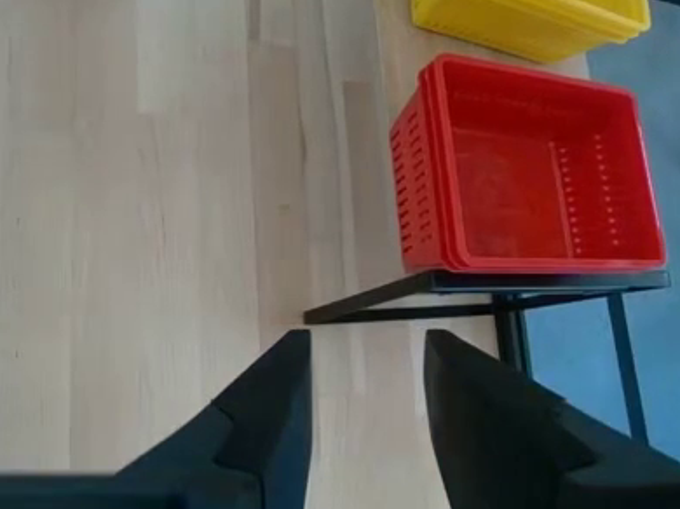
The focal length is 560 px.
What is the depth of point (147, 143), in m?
0.449
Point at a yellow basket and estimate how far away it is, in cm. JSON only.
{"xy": [541, 6], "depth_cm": 35.5}
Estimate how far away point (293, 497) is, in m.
0.082
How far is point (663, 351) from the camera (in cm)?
184.5
